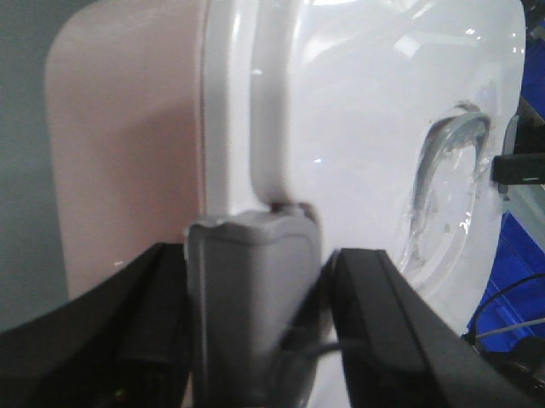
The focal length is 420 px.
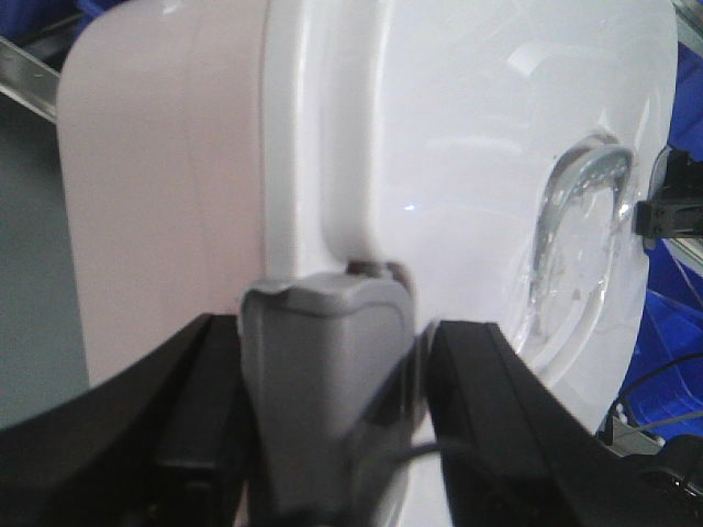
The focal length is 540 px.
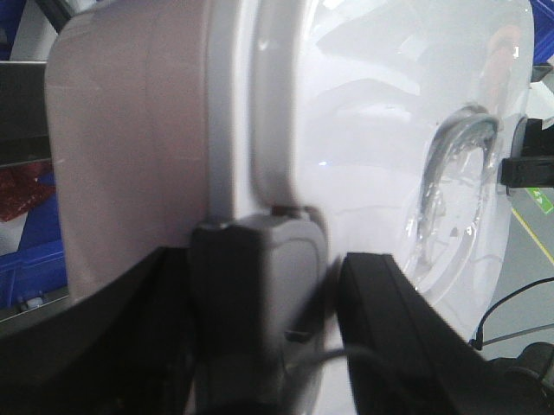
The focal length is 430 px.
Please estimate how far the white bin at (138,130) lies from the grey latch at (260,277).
roughly 0.047 meters
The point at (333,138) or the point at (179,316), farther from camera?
the point at (333,138)
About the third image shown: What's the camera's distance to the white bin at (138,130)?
roughly 0.102 meters
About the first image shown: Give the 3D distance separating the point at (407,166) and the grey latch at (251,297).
roughly 0.107 meters
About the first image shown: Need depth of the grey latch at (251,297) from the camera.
roughly 0.086 meters
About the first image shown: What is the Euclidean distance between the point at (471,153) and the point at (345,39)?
roughly 0.158 meters
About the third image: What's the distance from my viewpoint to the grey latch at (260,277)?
roughly 0.084 meters
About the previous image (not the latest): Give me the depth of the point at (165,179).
roughly 0.116 meters
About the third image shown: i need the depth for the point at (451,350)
roughly 0.071 meters
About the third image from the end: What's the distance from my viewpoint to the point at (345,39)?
roughly 0.113 meters
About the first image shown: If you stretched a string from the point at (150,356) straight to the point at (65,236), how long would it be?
roughly 0.082 meters
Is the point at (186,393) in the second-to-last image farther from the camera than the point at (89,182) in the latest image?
no
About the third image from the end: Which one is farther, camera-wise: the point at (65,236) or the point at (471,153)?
the point at (471,153)
